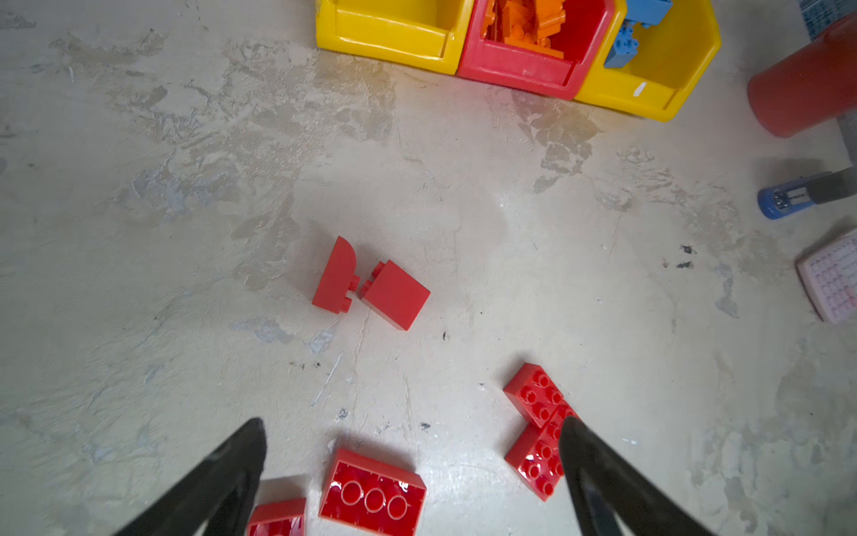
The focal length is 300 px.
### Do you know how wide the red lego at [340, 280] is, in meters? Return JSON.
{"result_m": 0.025}

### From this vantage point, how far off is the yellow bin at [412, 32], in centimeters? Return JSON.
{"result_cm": 24.3}

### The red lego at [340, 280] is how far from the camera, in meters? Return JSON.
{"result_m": 0.206}

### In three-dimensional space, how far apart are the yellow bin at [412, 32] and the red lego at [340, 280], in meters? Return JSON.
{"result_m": 0.195}

